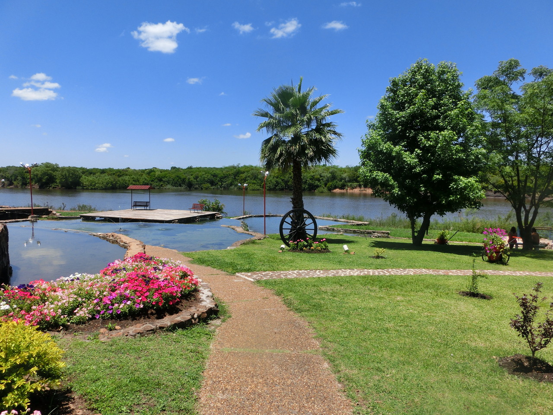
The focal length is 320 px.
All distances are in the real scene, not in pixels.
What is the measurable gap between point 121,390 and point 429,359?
3.59m

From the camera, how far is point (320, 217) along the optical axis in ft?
98.3

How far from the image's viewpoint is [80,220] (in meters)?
22.8

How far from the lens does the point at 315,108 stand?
15602 millimetres

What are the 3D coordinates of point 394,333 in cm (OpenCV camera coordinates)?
(179, 191, 493)

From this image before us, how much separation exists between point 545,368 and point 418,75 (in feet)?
45.6

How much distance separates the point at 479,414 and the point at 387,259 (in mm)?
8454

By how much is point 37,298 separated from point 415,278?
808 centimetres

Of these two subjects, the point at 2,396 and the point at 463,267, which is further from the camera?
the point at 463,267

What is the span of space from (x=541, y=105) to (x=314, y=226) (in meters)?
10.5

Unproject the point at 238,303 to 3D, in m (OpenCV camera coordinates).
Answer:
(-0.75, 1.89, 6.39)

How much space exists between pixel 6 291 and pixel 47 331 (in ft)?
3.40

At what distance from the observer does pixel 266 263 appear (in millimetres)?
9992

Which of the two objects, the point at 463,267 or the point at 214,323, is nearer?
the point at 214,323

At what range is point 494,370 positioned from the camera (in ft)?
12.9

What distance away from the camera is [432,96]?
1475 centimetres

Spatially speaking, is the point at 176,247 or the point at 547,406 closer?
the point at 547,406

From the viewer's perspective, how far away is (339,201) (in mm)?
50250

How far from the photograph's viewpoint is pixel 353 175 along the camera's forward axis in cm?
7288

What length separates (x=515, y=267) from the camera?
1055cm

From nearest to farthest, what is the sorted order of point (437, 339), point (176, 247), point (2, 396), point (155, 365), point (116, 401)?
point (2, 396), point (116, 401), point (155, 365), point (437, 339), point (176, 247)

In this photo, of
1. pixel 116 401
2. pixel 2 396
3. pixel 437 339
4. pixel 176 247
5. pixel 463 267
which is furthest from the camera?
pixel 176 247

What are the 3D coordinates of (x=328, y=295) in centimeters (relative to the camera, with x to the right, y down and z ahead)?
(110, 186, 689)
